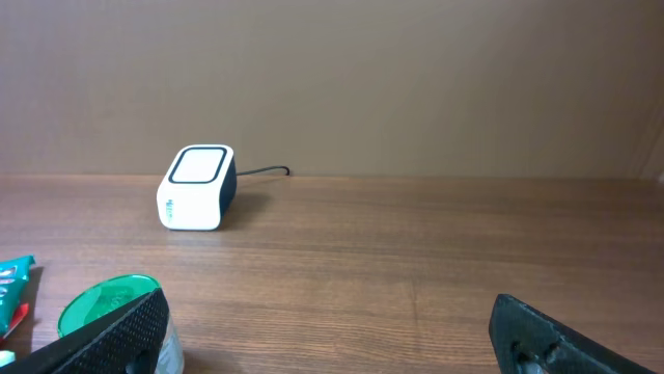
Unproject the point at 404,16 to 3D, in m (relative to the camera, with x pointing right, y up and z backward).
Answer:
(0.115, 0.260, -0.513)

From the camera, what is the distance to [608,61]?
1.712 ft

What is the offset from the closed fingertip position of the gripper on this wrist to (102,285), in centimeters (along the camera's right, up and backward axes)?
(-17.2, -4.1, -15.9)

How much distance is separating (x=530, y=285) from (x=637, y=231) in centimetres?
22.6

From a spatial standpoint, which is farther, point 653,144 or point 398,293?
point 653,144

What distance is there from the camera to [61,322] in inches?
8.85

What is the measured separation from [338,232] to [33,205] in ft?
1.711

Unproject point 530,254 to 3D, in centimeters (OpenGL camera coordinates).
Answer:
(25.1, -8.5, -41.6)

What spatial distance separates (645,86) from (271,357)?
2.235 feet

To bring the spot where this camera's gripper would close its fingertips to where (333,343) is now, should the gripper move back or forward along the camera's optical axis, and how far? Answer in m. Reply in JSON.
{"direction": "forward", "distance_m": 0.210}

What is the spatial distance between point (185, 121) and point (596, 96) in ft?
2.315

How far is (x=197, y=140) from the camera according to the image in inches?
24.90

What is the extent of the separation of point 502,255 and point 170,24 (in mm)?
601

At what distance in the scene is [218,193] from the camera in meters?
0.464

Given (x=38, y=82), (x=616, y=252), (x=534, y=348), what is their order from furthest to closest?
(x=38, y=82), (x=616, y=252), (x=534, y=348)

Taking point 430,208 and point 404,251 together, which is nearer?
point 404,251

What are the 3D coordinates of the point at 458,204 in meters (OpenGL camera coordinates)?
(0.205, -0.029, -0.534)

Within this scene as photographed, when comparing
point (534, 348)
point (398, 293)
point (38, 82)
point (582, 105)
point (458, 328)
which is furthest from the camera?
point (38, 82)

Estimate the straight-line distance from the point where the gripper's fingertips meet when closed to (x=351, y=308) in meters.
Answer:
0.265

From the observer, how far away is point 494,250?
42.4cm

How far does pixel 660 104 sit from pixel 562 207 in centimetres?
24.4

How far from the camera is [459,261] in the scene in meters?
0.408

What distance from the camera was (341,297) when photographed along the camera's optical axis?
35.7cm

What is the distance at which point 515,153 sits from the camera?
599 mm

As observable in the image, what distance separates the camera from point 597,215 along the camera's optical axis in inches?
19.47

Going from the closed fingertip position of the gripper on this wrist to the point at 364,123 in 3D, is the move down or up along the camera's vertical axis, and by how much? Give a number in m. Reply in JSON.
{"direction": "up", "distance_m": 0.145}
